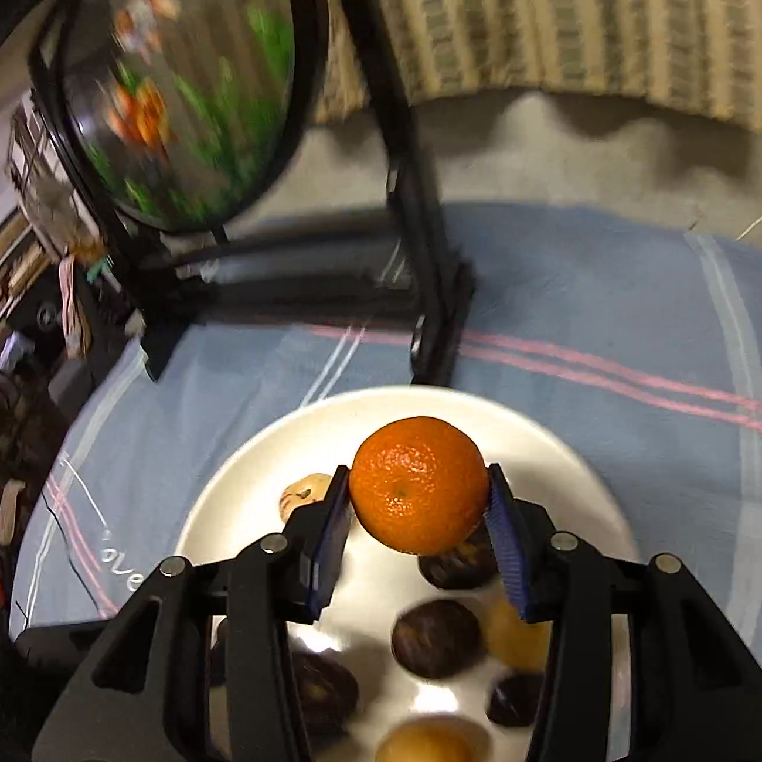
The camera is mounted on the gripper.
Tell me how far into the scene the orange at x=418, y=485 sits, measured from the camera. Give it in metres. Format: JSON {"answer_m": 0.097}
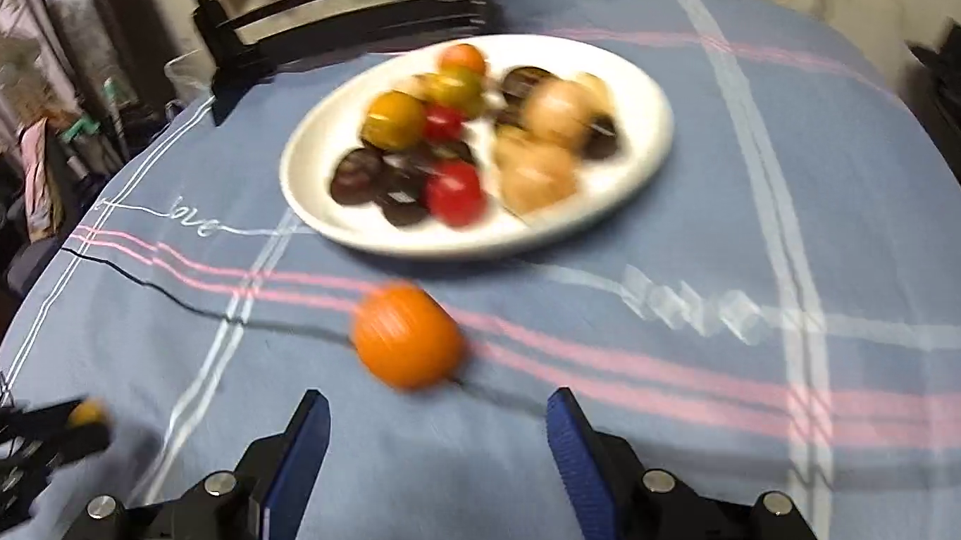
Tell me how far into the scene the loose orange at x=408, y=343 sits, measured from the camera. Give it in metres. Format: JSON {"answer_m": 0.165}
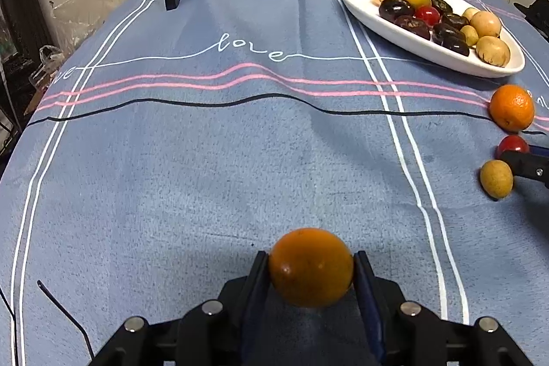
Tell me how far into the scene the orange fruit at x=311, y=267 sits, measured from the camera. Give it in metres. Format: JSON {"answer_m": 0.102}
